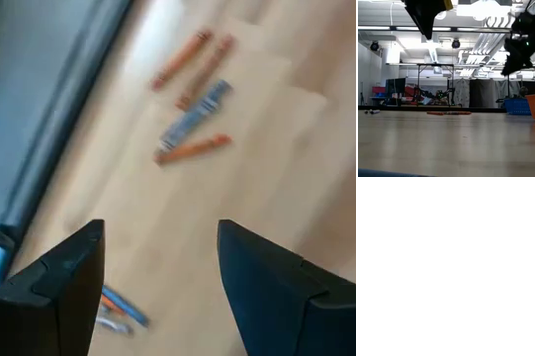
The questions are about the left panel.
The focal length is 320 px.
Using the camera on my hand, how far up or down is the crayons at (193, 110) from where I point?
Offset is 0.9 centimetres up.
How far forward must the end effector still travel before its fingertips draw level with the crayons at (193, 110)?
About 25.4 centimetres along the axis.
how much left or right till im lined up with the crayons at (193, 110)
Best guess: 5.1 centimetres to the right.
